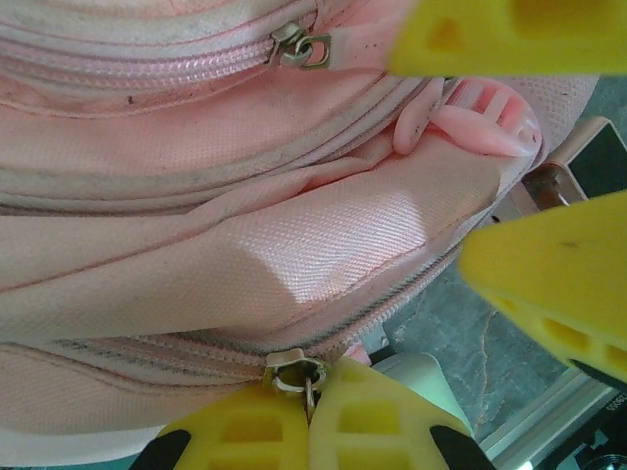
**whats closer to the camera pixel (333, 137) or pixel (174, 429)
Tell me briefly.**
Looks like pixel (174, 429).

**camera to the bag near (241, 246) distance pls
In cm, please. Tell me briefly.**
The bag near (241, 246) sits about 7.1 cm away.

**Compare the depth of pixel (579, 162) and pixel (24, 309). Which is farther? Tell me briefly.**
That would be pixel (579, 162).

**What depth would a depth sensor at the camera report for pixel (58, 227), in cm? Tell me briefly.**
Maybe 7.5 cm.

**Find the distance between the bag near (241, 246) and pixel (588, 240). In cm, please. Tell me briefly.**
My estimate is 7.9 cm.

